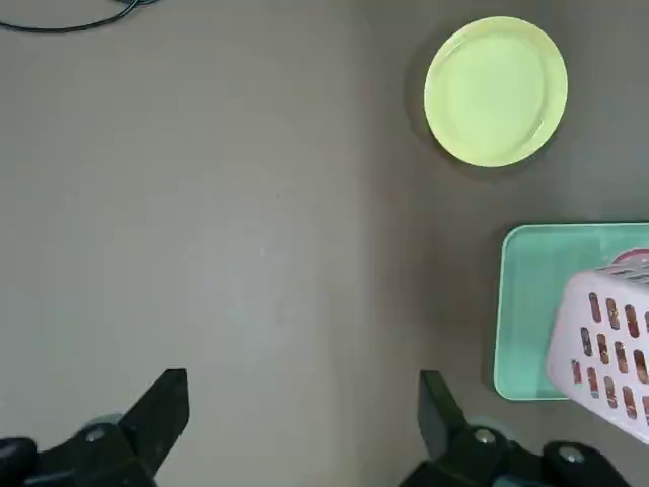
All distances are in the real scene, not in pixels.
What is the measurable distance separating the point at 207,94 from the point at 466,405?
591 mm

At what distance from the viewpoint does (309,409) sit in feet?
1.994

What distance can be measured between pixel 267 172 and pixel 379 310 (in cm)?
25.5

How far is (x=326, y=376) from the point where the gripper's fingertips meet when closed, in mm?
464

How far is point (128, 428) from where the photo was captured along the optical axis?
10.6cm

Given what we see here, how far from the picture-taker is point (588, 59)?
20.19 inches

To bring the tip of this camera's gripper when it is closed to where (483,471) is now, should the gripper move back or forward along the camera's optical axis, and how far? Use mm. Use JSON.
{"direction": "back", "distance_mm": 75}

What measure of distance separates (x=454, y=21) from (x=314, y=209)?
0.305 m

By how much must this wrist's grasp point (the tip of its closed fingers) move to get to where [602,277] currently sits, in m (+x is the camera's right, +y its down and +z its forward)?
(0.272, -0.024, 0.216)

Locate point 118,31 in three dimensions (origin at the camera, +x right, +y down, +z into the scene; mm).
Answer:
(-275, -287, 514)

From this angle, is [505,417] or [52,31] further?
[505,417]

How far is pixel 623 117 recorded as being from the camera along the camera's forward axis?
0.525 metres

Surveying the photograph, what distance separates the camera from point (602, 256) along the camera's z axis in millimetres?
559

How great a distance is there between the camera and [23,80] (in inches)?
20.71

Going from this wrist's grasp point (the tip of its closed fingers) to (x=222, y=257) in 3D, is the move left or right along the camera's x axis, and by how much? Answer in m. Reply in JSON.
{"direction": "left", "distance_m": 0.141}

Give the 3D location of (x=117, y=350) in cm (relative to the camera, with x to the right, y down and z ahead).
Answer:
(-31.8, 15.4, 59.4)

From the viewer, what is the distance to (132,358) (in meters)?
0.596

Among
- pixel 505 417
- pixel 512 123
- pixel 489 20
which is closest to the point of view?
pixel 489 20

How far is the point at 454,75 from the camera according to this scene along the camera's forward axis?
514mm

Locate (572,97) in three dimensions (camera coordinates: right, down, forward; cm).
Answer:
(33.0, -20.3, 52.2)

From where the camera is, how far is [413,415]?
1.995 feet

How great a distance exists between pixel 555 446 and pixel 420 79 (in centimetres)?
51.2

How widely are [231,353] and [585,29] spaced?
658 mm

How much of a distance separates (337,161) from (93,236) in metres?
0.365

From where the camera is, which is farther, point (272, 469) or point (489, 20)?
point (272, 469)

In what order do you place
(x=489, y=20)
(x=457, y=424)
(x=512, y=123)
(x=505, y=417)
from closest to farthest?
(x=457, y=424)
(x=489, y=20)
(x=512, y=123)
(x=505, y=417)
